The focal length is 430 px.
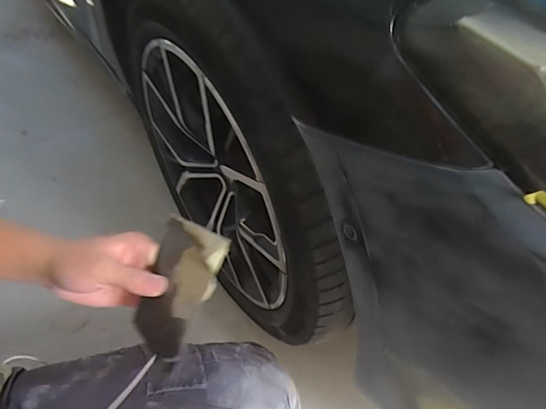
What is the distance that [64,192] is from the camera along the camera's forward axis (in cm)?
125.5

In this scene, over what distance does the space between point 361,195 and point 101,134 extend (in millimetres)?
1139

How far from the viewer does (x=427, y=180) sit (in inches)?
12.31

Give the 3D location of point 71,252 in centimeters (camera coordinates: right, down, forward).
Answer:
(-18.6, 4.5, 39.5)

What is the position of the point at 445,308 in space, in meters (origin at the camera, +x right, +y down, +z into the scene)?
(0.140, 0.084, 0.349)

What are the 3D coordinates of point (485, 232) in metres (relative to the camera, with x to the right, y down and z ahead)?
(0.149, 0.020, 0.301)

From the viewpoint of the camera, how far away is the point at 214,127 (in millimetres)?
612

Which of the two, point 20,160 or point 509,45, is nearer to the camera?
point 509,45

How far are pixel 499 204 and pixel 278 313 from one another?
473 millimetres

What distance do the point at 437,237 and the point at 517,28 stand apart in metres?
0.148

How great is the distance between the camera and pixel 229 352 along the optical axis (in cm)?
61.0

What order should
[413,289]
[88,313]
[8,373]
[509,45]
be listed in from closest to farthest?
[509,45]
[413,289]
[8,373]
[88,313]

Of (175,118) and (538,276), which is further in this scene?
(175,118)

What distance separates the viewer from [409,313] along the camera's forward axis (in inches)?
15.32

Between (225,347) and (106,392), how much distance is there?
0.175m

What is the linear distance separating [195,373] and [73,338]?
48.6 cm

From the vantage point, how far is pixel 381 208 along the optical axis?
1.105 feet

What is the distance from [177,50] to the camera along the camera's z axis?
0.596m

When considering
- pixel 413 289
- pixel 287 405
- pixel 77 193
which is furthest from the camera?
pixel 77 193

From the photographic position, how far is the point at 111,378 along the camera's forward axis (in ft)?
1.668

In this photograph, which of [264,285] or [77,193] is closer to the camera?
[264,285]

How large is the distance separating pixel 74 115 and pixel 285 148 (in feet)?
3.731

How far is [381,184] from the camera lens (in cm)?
32.9
